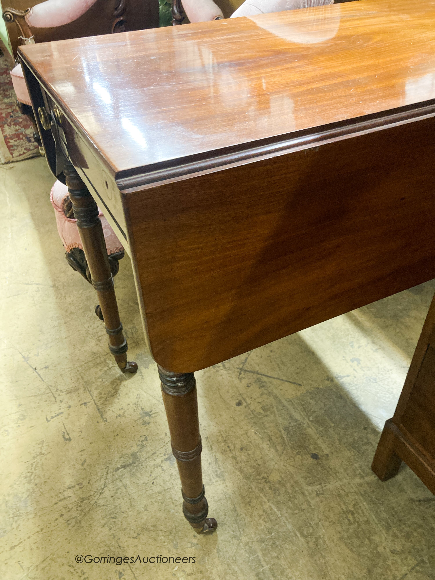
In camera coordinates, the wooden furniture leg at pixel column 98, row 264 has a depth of 1.64 meters.
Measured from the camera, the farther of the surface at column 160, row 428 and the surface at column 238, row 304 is the surface at column 160, row 428.
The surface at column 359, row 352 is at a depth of 1.83 meters.
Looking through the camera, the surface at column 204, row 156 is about 1.07 meters away.
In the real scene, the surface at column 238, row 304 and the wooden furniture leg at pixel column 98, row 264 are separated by 0.57 meters, point to point.
